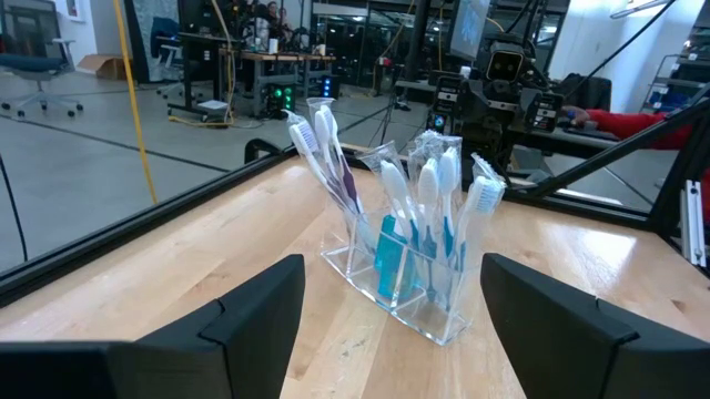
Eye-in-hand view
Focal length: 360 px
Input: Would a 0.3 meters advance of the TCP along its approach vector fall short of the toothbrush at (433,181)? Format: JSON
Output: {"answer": false}
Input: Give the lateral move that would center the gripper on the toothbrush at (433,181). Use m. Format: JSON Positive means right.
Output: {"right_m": 0.049}
